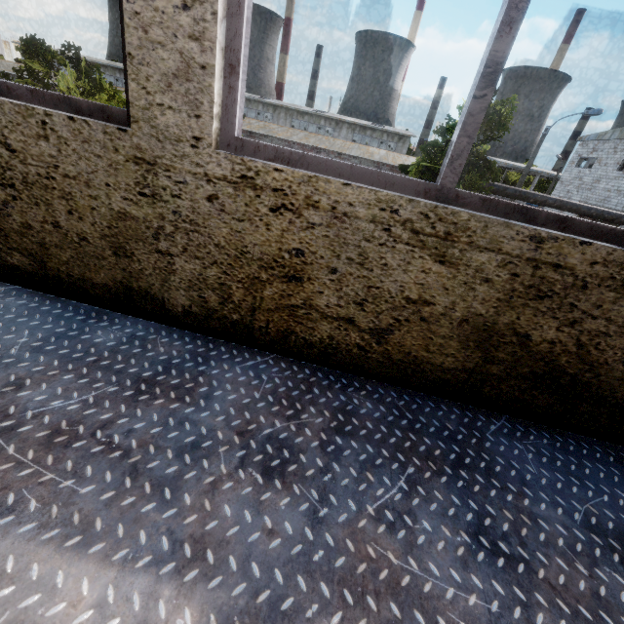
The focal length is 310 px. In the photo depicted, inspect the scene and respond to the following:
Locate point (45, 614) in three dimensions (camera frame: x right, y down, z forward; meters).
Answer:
(-0.60, 0.68, 0.71)

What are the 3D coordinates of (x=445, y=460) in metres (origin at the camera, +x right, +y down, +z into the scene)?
(0.56, 0.62, 1.30)

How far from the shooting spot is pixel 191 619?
75 centimetres

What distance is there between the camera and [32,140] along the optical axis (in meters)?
1.35

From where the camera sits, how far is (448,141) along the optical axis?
14883 mm

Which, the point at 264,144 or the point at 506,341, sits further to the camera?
the point at 506,341

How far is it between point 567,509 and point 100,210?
2.36 meters

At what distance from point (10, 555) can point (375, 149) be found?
2756 centimetres

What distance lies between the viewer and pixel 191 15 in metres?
1.07

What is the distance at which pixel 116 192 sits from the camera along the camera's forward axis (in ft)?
4.60

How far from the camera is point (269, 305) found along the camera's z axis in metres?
1.55

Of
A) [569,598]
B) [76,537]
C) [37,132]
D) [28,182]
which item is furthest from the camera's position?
[28,182]

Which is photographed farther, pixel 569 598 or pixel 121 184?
pixel 121 184

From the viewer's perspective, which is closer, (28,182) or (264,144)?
(264,144)

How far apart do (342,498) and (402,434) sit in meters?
0.44

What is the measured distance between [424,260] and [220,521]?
1.20 metres

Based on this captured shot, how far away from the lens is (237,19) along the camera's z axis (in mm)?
1115

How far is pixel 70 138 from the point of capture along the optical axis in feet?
4.35

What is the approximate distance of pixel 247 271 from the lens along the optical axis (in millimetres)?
1485

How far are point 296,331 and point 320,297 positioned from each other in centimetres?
23

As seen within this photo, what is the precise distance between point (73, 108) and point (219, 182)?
71 centimetres

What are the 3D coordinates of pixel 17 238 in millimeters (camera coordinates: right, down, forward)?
(-1508, -376, 1595)

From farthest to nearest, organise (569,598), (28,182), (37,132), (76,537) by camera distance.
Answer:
1. (28,182)
2. (37,132)
3. (569,598)
4. (76,537)
